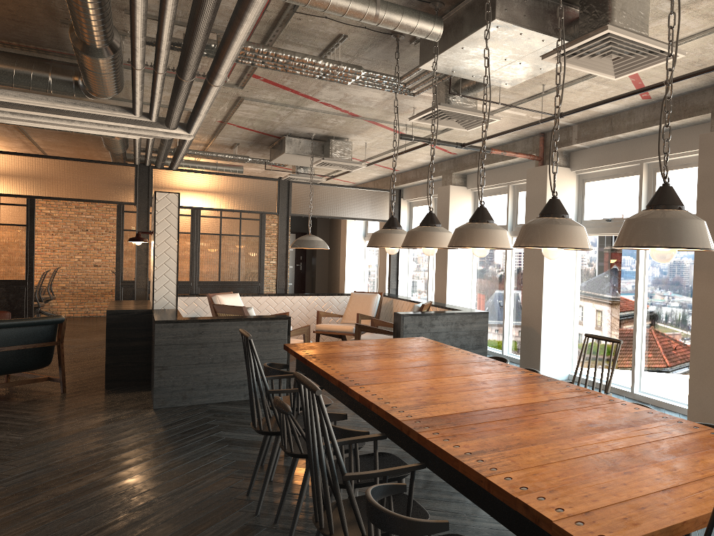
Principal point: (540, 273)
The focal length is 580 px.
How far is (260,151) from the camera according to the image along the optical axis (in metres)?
9.30

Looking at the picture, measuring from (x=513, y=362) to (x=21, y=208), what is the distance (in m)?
7.78

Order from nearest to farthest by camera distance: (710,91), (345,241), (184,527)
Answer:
(184,527)
(710,91)
(345,241)

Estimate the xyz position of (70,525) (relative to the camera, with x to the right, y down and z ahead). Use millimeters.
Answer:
(-2518, 1345, 3107)

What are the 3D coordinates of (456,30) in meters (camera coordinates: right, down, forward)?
(-0.55, -1.56, 3.71)

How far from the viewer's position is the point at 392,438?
2.70 metres

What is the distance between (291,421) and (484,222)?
4.64ft

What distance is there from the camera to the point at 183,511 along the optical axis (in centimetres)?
331

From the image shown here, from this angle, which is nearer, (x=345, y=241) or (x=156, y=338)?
(x=156, y=338)

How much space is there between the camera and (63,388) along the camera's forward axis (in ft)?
19.2

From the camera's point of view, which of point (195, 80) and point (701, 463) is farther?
point (195, 80)

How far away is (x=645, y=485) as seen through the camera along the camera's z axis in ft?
6.13

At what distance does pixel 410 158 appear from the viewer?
31.1ft

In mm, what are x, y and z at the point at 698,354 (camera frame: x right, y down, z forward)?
(1398, 712, 5145)

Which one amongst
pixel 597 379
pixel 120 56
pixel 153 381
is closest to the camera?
pixel 120 56

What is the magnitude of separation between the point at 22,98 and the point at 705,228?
597 cm

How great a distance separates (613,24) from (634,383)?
13.7ft

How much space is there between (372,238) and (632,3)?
2299 millimetres

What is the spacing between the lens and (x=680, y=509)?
1693mm

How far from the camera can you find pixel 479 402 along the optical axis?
9.42ft

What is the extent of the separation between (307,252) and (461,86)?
13758 millimetres

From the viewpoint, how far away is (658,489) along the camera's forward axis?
72.3 inches

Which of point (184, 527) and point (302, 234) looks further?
point (302, 234)
